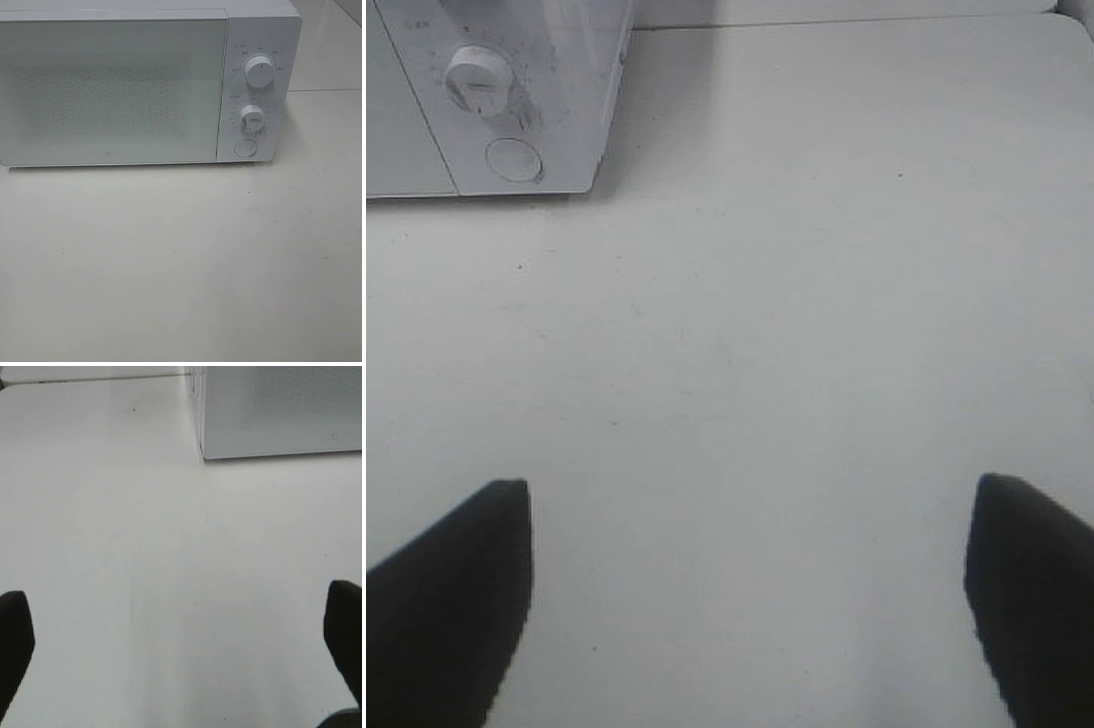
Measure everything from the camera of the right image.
The round button near (511,160), left or right of the fingertips, and how much? Give it in centimeters. Positive means right.
-14.9
how much further forward from fingertips to the round button near (511,160)
Give it in centimeters.
41.1
